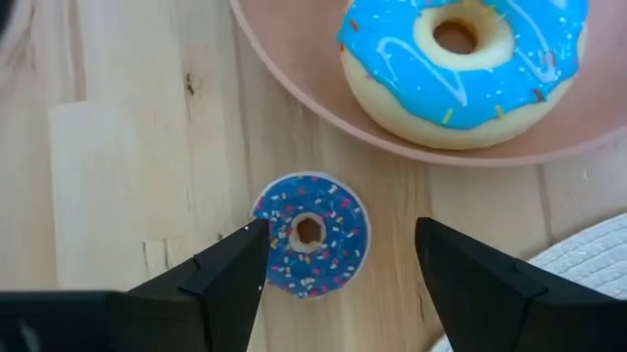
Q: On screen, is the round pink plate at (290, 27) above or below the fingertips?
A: The round pink plate at (290, 27) appears above the fingertips in the photo.
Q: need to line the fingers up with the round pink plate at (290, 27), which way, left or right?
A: I'd say left.
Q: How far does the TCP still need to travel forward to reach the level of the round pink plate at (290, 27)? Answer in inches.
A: Around 1.8 inches forward.
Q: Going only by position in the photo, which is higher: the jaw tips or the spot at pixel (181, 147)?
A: The spot at pixel (181, 147) is higher in the photo.
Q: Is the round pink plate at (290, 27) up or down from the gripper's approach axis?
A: You'd move up.
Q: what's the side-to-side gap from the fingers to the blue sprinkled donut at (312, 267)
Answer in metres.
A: From here, 0.012 metres left.
